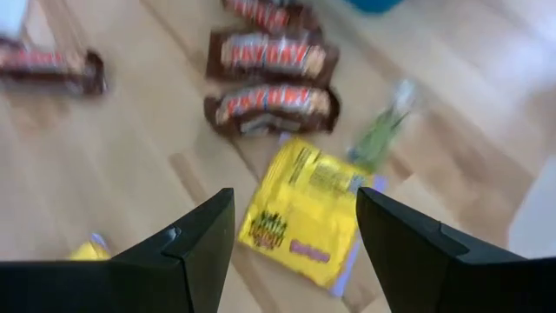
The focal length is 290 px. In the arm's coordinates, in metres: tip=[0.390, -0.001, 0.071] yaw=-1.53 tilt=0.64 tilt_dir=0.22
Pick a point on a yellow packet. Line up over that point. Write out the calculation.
Yellow packet: at (304, 213)
Where the gripper would land: (309, 215)
Error right in the image ≈ -0.003 m
Error up in the image ≈ 0.001 m
Image right, in the arm's axes = (cos(yaw), sin(yaw)) = (cos(-1.53), sin(-1.53)) = (0.041, -0.999)
Image up, in the arm's axes = (-sin(yaw), cos(yaw)) = (0.999, 0.041)
Move = error right × image right + error up × image up = -0.003 × (0.041, -0.999) + 0.001 × (0.999, 0.041) = (0.001, 0.003) m
New position = tip + move = (0.390, -0.001) + (0.001, 0.003) = (0.391, 0.002) m
Distance to move = √(0.001² + 0.003²) = 0.003 m
Lined up before moving (within 0.02 m)? 0.003 < 0.02, so yes
